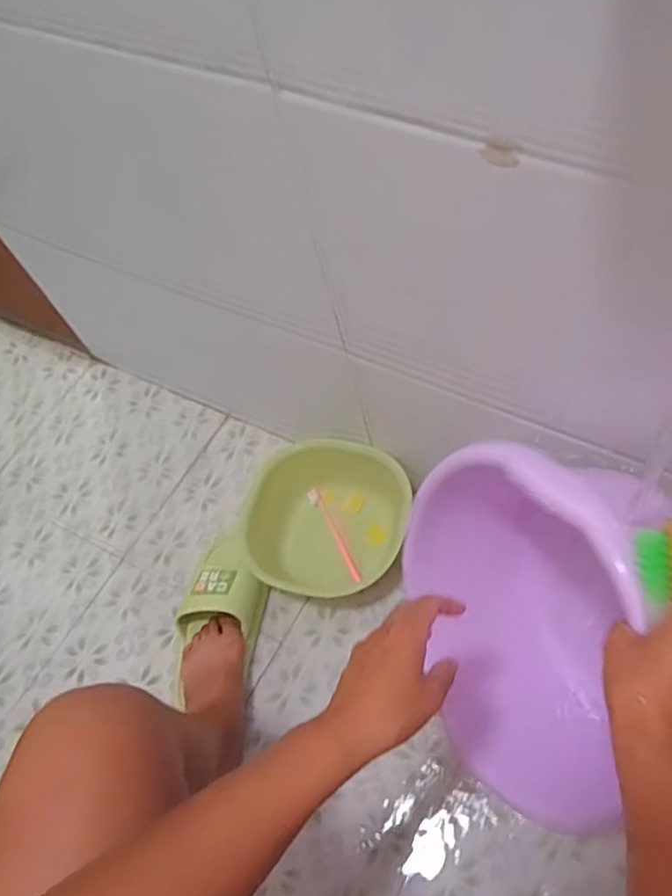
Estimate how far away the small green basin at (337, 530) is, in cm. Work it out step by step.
Opposite edges: (240, 518), (409, 517)
True span: about 24.9 cm
Span in the image = sqrt((409 - 240)^2 + (518 - 517)^2) = 169 px
Focal length: about 640 px
Depth = focal length * true span / span in the image = 640 * 24.9 / 169 = 94.3 cm
